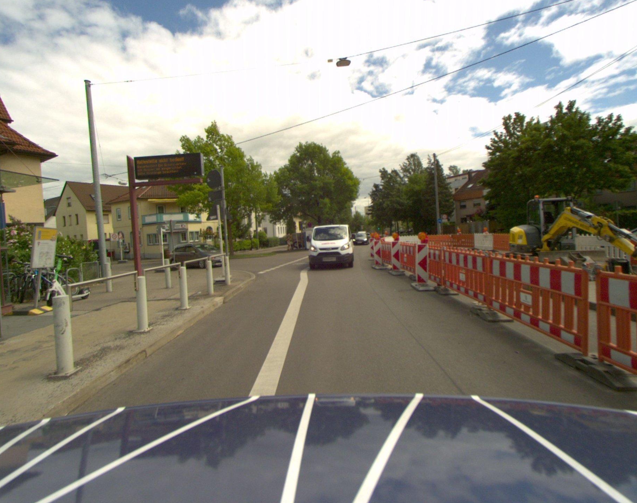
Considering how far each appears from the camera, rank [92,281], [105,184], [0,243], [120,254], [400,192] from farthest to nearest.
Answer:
[400,192] > [105,184] > [120,254] > [92,281] > [0,243]

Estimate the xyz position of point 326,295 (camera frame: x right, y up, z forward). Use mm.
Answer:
(197, -1169, 8624)

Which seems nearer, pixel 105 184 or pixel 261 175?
pixel 261 175

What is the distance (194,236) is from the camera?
3693cm

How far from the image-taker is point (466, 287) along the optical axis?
648 cm

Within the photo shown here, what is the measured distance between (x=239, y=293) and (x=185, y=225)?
97.0ft

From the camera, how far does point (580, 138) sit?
75.7 ft

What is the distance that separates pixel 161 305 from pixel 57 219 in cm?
5336

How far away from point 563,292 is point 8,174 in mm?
24688

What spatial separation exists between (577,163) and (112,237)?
166 ft

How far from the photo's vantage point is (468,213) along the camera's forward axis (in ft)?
168

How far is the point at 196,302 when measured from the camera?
7.79 m

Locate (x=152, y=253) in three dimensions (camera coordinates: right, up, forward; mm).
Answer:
(-18647, -250, 35462)

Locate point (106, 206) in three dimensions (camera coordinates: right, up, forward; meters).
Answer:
(-30.18, 6.35, 44.33)

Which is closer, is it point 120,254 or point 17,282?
point 17,282

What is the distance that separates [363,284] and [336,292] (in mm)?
1459

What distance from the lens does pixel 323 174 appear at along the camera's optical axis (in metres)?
31.1

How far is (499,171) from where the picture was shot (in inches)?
1195

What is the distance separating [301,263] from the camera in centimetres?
1864

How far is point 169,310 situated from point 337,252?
8475mm

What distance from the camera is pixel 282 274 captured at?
13.5 metres

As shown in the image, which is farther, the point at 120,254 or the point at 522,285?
the point at 120,254

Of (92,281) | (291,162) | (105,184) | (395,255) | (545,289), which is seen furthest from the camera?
(105,184)
